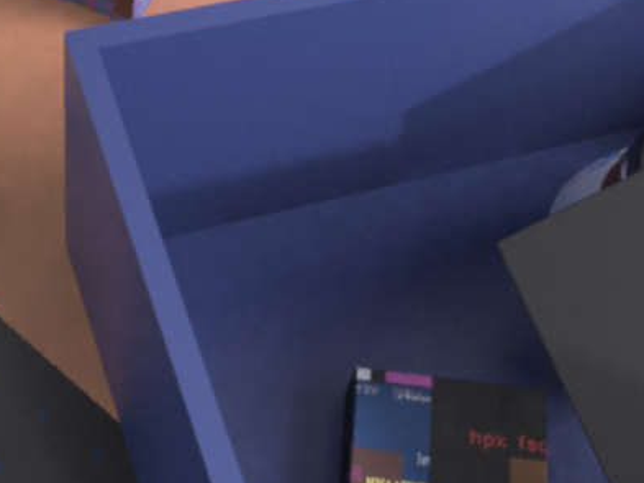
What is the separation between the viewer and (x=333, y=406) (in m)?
0.670

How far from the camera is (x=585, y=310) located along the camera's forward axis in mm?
580

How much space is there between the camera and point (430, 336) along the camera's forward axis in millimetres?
695

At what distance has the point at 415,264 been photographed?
712 millimetres

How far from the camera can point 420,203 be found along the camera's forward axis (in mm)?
729

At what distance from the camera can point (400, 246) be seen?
0.716 metres

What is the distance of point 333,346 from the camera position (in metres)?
0.685

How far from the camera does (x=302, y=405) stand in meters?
0.668

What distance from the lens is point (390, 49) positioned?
0.615 metres
